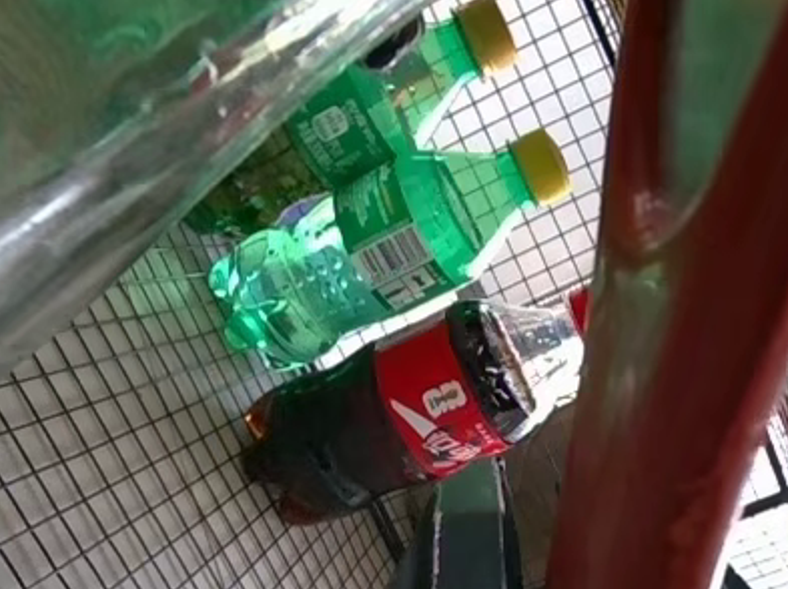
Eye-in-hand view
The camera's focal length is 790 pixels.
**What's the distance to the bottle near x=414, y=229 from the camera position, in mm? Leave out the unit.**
304

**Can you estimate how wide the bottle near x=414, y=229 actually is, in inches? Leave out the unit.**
2.2

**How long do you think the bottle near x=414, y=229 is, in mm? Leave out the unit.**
152

